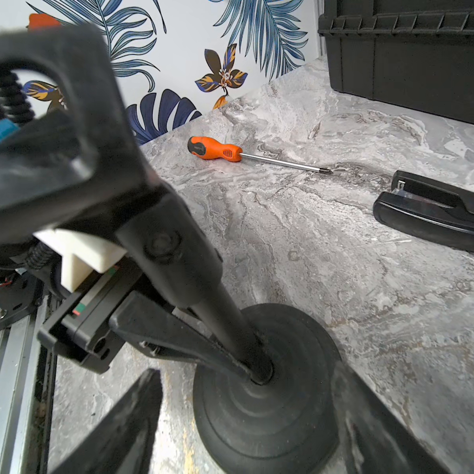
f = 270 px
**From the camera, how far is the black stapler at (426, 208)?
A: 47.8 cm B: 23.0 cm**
B

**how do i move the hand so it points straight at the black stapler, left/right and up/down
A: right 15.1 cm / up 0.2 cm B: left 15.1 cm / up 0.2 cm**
A

